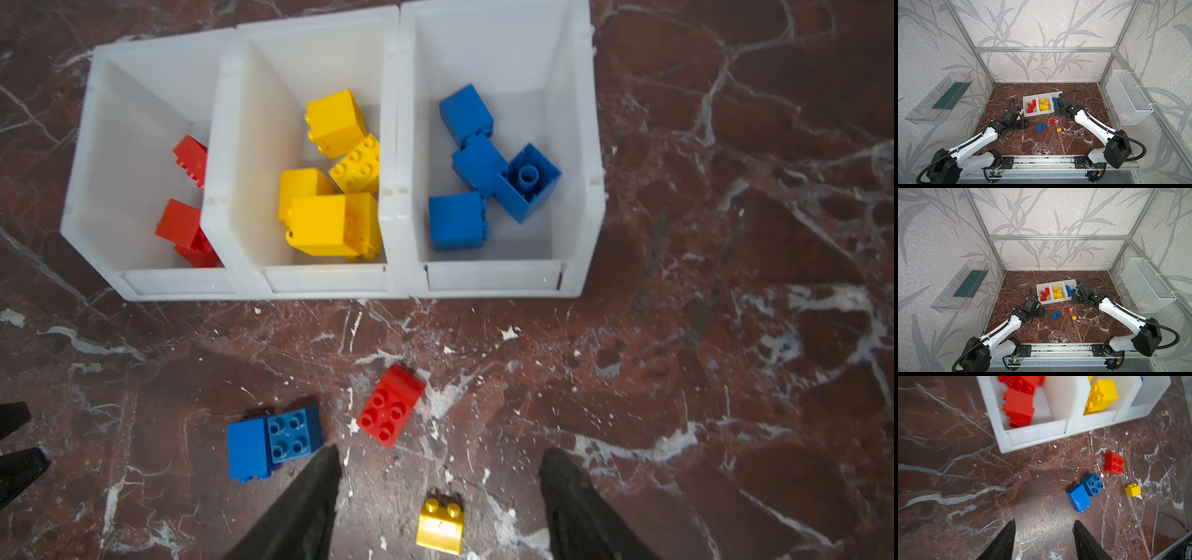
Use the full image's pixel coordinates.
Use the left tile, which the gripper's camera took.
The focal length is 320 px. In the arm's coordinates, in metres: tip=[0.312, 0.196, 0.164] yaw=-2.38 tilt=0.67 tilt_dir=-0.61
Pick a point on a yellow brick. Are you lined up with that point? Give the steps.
Yellow brick: at (441, 525)
Where the gripper would land, going straight down: (464, 389)
Gap right in the image ≈ -0.017 m
Gap up in the image ≈ -0.085 m
Image right, in the arm's axes = (cos(yaw), sin(yaw)) = (cos(-2.38), sin(-2.38)) = (-0.724, -0.690)
Image up, in the arm's axes = (-sin(yaw), cos(yaw)) = (0.690, -0.724)
Move = gap right × image right + gap up × image up = -0.017 × (-0.724, -0.690) + (-0.085) × (0.690, -0.724) = (-0.046, 0.073) m
Target = tip + move = (0.312, 0.196) + (-0.046, 0.073) = (0.266, 0.269) m
Length of the move = √((-0.046)² + 0.073²) = 0.086 m
Lined up (within 0.02 m)? 0.086 ≥ 0.02, so no
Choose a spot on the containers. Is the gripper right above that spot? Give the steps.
Containers: at (329, 284)
Where the gripper would land, going straight down: (464, 389)
Gap right in the image ≈ -0.095 m
Gap up in the image ≈ 0.074 m
Image right, in the arm's axes = (cos(yaw), sin(yaw)) = (cos(-2.38), sin(-2.38)) = (-0.724, -0.690)
Image up, in the arm's axes = (-sin(yaw), cos(yaw)) = (0.690, -0.724)
Move = gap right × image right + gap up × image up = -0.095 × (-0.724, -0.690) + 0.074 × (0.690, -0.724) = (0.120, 0.012) m
Target = tip + move = (0.312, 0.196) + (0.120, 0.012) = (0.432, 0.208) m
Length of the move = √(0.120² + 0.012²) = 0.121 m
Lined up (within 0.02 m)? 0.121 ≥ 0.02, so no
